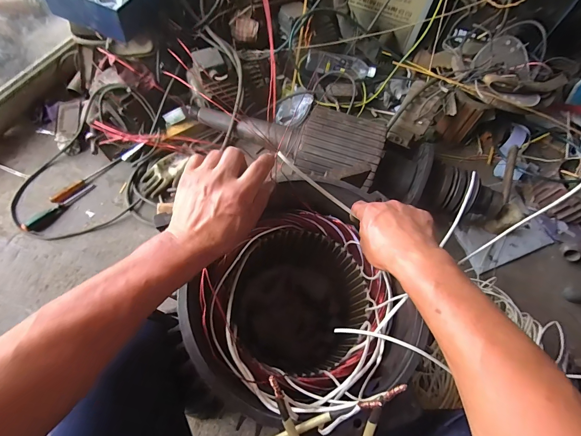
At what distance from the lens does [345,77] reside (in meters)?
1.08

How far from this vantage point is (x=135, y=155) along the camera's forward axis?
1.00 metres

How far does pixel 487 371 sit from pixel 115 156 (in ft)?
3.55

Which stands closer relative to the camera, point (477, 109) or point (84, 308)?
point (84, 308)

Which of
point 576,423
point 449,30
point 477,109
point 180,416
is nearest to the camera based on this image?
point 576,423

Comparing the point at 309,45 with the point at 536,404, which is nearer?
the point at 536,404

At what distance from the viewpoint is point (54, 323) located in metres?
0.27

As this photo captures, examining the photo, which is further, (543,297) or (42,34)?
(42,34)

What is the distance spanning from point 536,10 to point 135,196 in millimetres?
1305

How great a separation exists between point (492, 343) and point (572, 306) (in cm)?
89.6

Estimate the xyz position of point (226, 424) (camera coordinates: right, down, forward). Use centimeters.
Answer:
(-15.0, 48.5, 74.7)

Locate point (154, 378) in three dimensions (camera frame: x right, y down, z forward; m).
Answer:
(-0.169, 0.200, 0.396)

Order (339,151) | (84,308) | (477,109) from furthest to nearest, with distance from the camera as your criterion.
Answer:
(477,109) > (339,151) > (84,308)

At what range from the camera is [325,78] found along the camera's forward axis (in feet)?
3.59

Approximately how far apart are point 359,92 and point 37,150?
109.3cm

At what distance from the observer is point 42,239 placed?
905 millimetres

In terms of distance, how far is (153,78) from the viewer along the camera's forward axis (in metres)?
0.96

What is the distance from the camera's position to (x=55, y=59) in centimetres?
106.6

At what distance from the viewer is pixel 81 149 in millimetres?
1022

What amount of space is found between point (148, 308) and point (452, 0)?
3.879 feet

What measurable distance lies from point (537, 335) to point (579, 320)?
32.0 centimetres

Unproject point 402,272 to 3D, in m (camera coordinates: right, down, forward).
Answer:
(0.114, 0.055, 0.324)

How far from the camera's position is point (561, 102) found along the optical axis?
1.12 m
